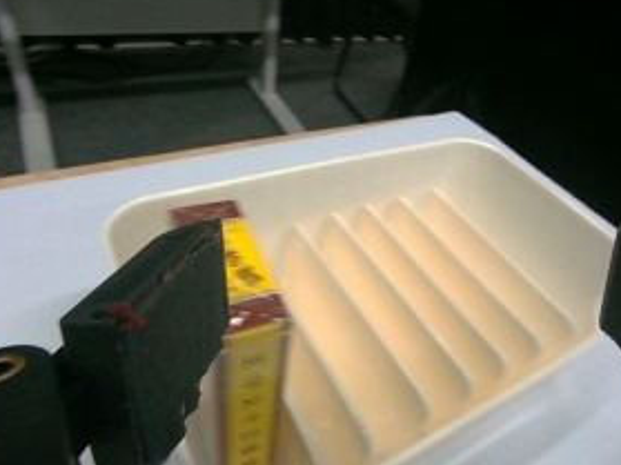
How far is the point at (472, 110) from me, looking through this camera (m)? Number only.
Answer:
1.511
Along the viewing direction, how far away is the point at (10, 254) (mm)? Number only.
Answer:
320
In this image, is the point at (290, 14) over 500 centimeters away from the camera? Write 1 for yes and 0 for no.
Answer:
0
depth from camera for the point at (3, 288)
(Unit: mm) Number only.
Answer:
300
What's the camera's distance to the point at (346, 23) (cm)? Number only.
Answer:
234.3
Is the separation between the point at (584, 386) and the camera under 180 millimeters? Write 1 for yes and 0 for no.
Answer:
0
